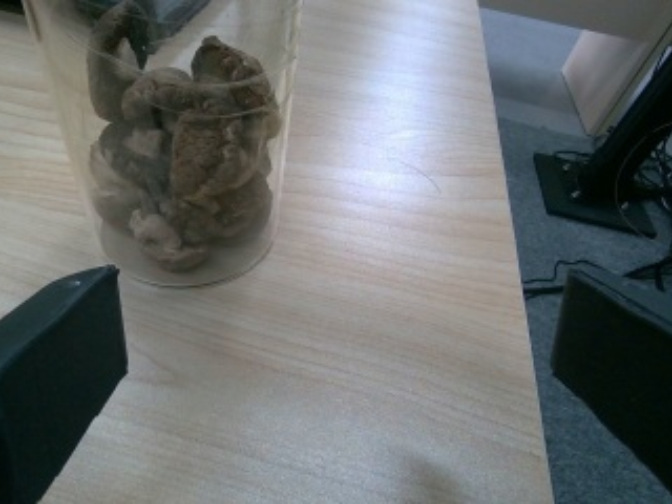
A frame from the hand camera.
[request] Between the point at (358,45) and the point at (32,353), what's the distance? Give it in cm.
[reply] 28.4
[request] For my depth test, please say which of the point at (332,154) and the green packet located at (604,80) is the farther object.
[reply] not in view
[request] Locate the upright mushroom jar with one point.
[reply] (175,137)
